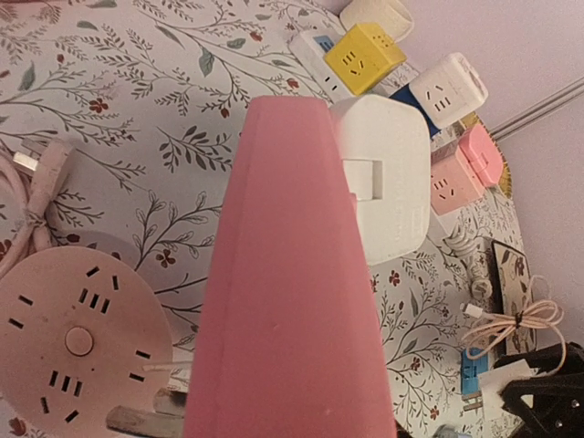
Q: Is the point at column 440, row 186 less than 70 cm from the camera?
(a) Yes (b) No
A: (a) Yes
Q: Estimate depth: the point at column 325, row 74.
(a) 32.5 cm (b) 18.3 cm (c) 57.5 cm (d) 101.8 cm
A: (a) 32.5 cm
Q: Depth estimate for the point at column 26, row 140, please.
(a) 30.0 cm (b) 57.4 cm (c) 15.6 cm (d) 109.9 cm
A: (c) 15.6 cm
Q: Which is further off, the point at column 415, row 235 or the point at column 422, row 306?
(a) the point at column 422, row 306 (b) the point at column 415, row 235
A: (a) the point at column 422, row 306
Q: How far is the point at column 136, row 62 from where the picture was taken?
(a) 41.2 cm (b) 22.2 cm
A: (b) 22.2 cm
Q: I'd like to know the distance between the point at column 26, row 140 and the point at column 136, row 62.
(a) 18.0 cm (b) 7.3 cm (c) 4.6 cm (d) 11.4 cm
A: (d) 11.4 cm
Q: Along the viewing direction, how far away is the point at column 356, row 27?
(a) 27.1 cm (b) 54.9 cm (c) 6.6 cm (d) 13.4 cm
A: (a) 27.1 cm
